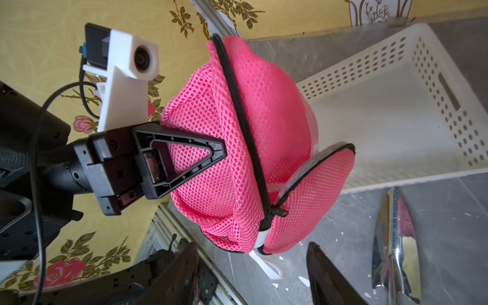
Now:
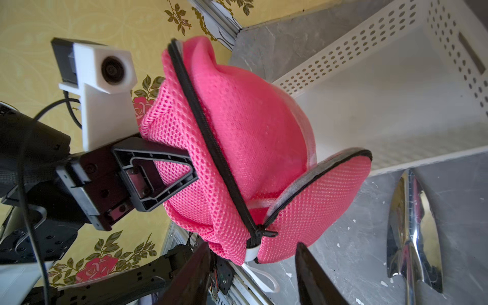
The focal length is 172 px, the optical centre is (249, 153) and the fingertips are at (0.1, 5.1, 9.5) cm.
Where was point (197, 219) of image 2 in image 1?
[204, 210]
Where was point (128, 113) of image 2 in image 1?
[143, 102]
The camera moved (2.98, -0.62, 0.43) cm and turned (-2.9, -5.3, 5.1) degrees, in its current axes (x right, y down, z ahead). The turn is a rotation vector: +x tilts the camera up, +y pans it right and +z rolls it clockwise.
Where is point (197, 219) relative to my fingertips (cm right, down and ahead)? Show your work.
Match in image 1: (204, 210)
Lens distortion: small
Corrected for the turn = (204, 210) rotated by (2.9, 5.3, -5.1) degrees = (226, 202)
Shift in x = 226 - 197 = 29 px
Pixels from centre = 226 - 249 = -23 px
Depth = (focal length × move right - pixels from centre × move ahead) / shift = (172 × 2.98 - (-23) × 0.43) / 29 = (512.56 - (-9.89)) / 29 = 522.45 / 29 = 18.0 cm
Right of the camera ≈ -5.4 cm
Down from the camera ≈ 6.5 cm
Offset = (right, down, depth) - fingertips = (-5.4, 6.5, 18.0) - (0.1, 5.1, 9.5) = (-5.5, 1.4, 8.5) cm
Between the fingers? no
